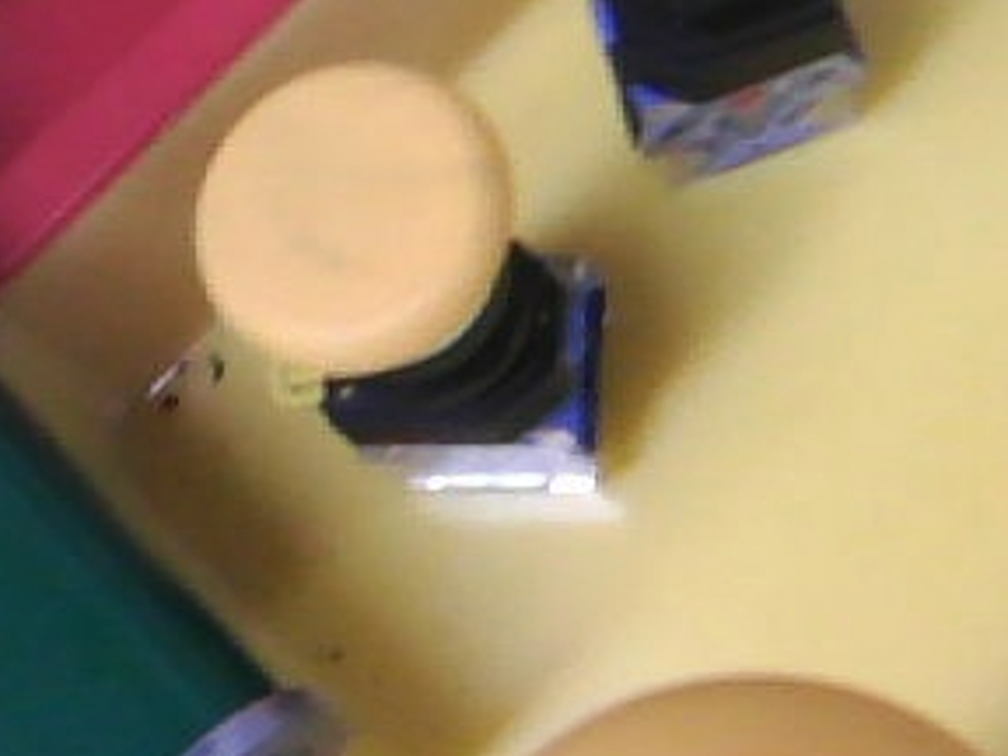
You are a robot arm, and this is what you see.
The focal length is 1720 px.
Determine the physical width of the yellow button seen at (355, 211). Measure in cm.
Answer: For the yellow button seen at (355, 211), the width is 3.8 cm.
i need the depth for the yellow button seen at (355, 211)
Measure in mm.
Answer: The camera is separated from the yellow button seen at (355, 211) by 204 mm.
